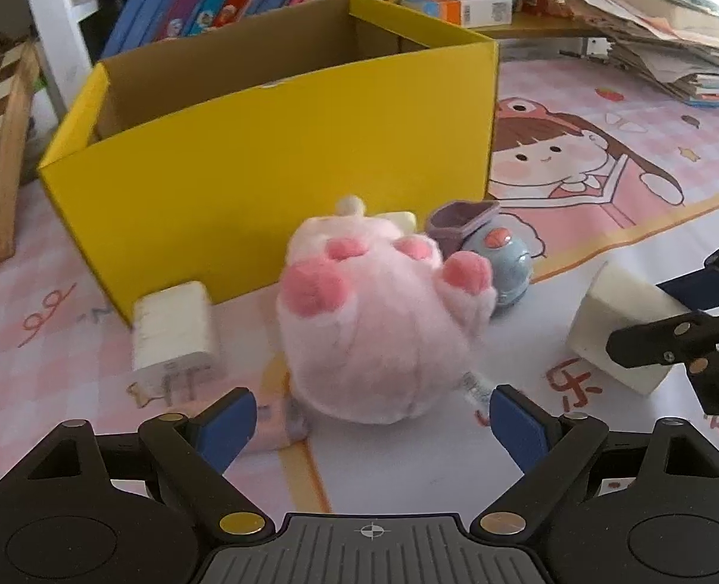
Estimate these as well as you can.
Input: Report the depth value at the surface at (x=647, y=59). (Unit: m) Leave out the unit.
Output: 0.407
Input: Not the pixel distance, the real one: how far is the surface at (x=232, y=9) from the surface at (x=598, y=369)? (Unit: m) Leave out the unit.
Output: 0.528
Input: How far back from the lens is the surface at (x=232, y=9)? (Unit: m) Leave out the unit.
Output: 0.443
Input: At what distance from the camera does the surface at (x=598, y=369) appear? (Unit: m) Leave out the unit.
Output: 0.198
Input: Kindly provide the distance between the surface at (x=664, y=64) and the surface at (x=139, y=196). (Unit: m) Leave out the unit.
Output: 0.564
